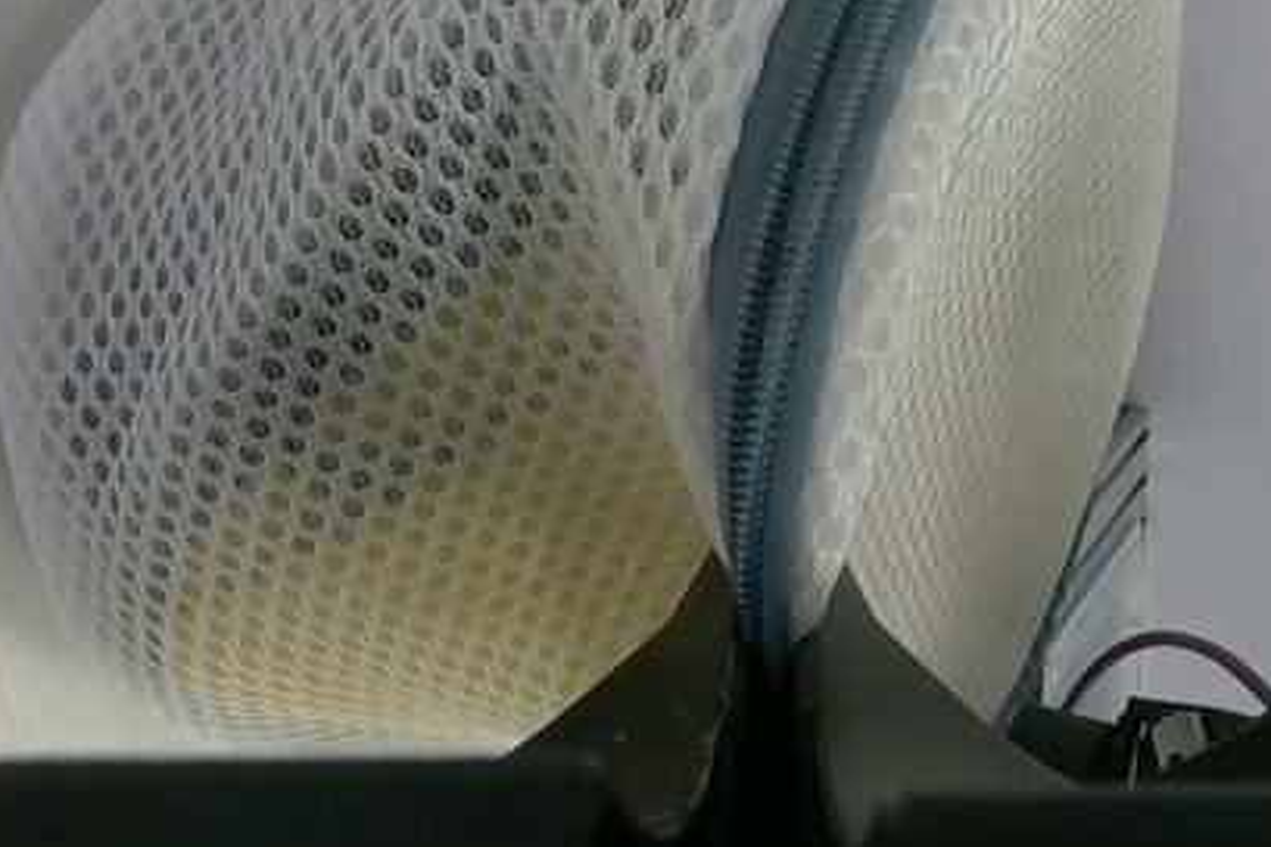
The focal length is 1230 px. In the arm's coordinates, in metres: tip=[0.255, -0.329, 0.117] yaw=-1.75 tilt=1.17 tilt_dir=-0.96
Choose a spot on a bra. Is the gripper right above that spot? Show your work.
Bra: at (390, 549)
Where the gripper would land: (219, 457)
Error right in the image: about -0.028 m (as if seen from straight overhead; perspective puts the point's pixel right of the landing spot)
Error up in the image: about 0.002 m
Image right, in the arm's axes = (cos(yaw), sin(yaw)) = (cos(-1.75), sin(-1.75)) = (-0.178, -0.984)
Image up, in the arm's axes = (-sin(yaw), cos(yaw)) = (0.984, -0.178)
Move = error right * image right + error up * image up = -0.028 * (-0.178, -0.984) + 0.002 * (0.984, -0.178) = (0.007, 0.027) m
Goal = tip + move = (0.255, -0.329) + (0.007, 0.027) = (0.262, -0.302) m
Distance to move = sqrt(0.007^2 + 0.027^2) = 0.028 m
Lined up (within 0.02 m)? 0.028 >= 0.02, so no
